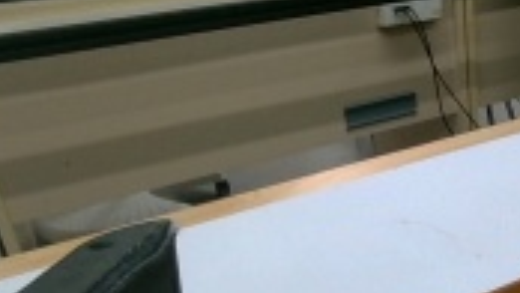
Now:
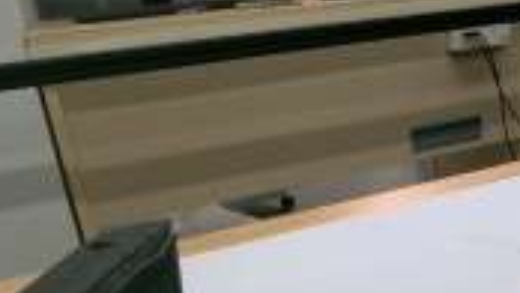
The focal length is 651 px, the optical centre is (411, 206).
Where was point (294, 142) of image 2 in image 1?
[223, 124]
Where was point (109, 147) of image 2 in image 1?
[21, 137]
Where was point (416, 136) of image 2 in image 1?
[350, 114]
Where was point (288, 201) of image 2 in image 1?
[222, 186]
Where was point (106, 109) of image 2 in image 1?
[15, 95]
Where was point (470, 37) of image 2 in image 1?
[401, 11]
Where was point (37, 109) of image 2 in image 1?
out of view
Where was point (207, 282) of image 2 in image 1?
hidden
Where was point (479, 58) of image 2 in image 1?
[411, 33]
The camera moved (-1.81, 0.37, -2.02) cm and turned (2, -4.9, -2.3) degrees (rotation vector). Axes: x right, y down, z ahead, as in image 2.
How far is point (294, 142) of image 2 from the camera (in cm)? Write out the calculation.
Same point in image 1: (223, 124)
Lens distortion: small
With the camera's turn undone = (223, 124) rotated by (-2, 4.9, 2.3) degrees = (285, 142)
Parallax in x = 285 - 294 = -9 px, too small to triangulate
Depth ≈ 151.1 cm
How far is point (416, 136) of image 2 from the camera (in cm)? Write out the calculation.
Same point in image 1: (350, 114)
Lens distortion: small
With the camera's turn undone = (350, 114) rotated by (-2, 4.9, 2.3) degrees = (409, 136)
Parallax in x = 409 - 416 = -7 px, too small to triangulate
Depth ≈ 163.7 cm
